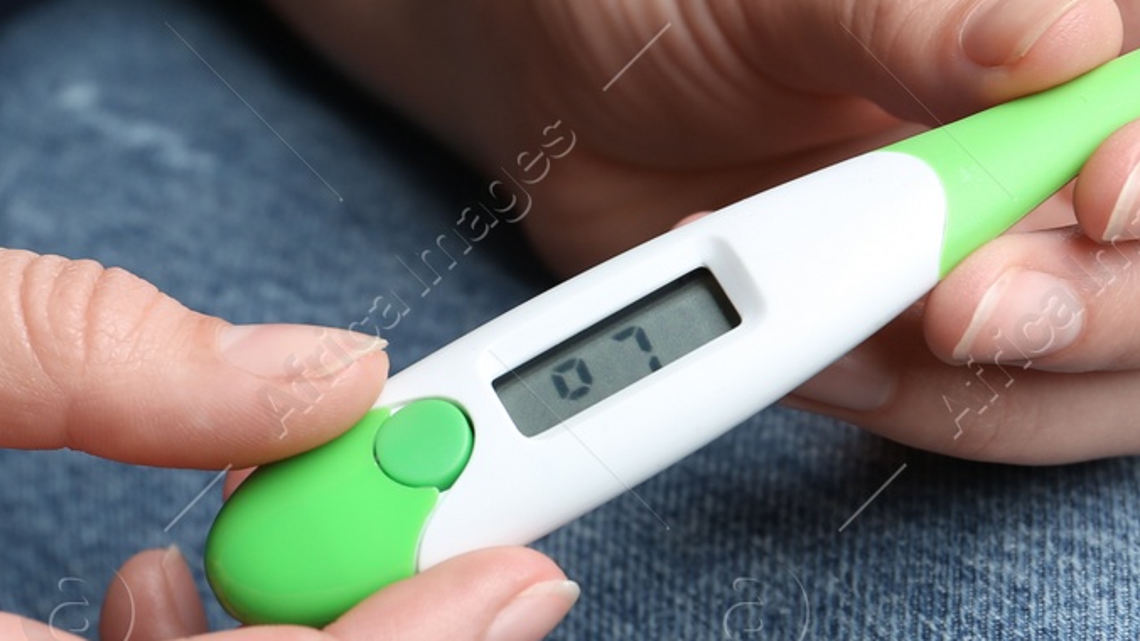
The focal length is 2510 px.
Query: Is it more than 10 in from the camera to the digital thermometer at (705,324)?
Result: nope
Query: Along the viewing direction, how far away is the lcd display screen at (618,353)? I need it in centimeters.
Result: 21.3 cm
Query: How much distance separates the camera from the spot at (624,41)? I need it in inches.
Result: 9.9 in
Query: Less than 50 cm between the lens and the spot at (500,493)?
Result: yep
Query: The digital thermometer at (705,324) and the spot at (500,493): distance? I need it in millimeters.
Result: 23 mm
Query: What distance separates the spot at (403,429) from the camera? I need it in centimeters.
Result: 20.7 cm
